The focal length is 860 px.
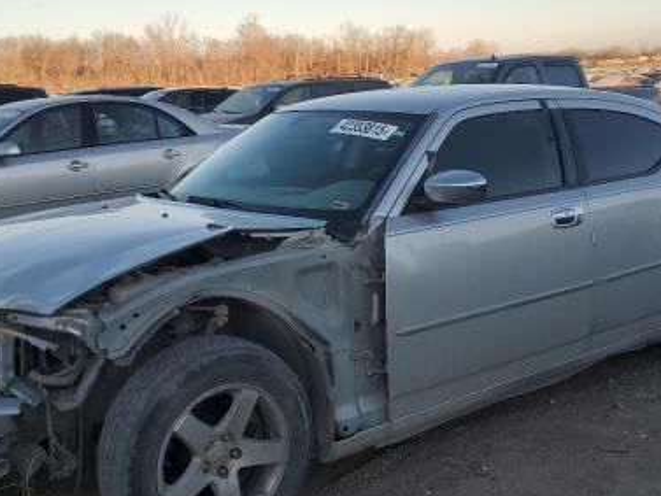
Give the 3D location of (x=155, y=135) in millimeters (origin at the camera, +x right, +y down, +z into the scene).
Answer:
(-1760, -1127, 8552)

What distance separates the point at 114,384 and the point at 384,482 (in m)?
1.25

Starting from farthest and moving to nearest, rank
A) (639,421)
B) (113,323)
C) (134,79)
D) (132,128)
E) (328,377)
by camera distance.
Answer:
(134,79), (132,128), (639,421), (328,377), (113,323)

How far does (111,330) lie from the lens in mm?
2770

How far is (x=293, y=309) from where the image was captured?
318 cm

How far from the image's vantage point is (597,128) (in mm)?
4370

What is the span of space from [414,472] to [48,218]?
1.95m

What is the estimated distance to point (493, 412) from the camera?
432cm

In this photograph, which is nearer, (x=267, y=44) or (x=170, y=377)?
(x=170, y=377)

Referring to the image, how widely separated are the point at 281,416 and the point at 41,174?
17.7 feet

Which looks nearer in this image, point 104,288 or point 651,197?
point 104,288

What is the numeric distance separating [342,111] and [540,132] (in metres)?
0.95

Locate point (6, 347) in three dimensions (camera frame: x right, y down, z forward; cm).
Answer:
(-111, 34, 292)

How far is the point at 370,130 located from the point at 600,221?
1179 mm

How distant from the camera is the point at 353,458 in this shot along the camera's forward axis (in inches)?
152

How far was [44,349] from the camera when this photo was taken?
290 cm

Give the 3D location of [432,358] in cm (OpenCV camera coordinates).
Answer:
(41, 44, 350)

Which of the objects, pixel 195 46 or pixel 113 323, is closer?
pixel 113 323

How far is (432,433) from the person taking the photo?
4.08 metres

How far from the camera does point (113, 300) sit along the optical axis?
2.87 metres

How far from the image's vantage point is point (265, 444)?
10.2ft

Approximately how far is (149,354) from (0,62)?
69.1 m

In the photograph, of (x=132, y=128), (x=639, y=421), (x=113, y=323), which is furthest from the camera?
(x=132, y=128)
